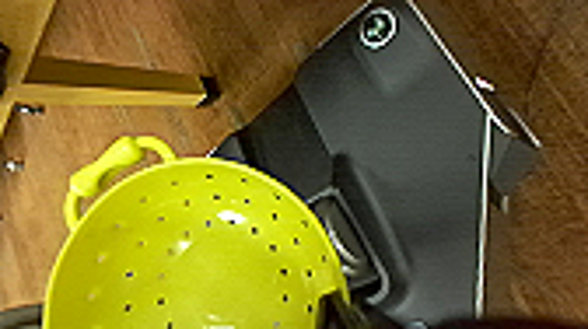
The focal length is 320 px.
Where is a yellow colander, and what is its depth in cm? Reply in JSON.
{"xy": [197, 250], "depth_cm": 15.0}
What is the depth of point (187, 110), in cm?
120.0
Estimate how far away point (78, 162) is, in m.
1.81
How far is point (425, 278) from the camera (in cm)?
44.0
